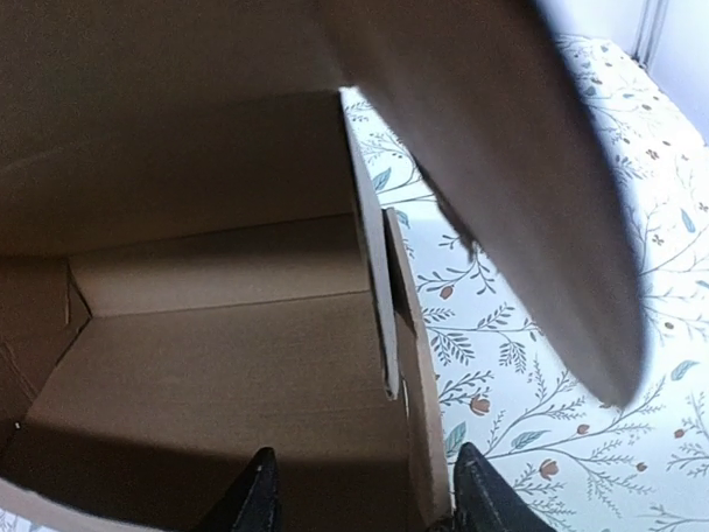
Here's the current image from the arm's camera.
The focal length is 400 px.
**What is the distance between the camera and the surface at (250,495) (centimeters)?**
7.1 cm.

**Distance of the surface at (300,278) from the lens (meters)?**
0.250 m.

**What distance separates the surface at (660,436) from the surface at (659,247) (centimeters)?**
15.4 cm.

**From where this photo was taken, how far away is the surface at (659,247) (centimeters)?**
25.5 cm.

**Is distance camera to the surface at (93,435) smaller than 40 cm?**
Yes.

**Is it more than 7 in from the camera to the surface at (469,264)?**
Yes.

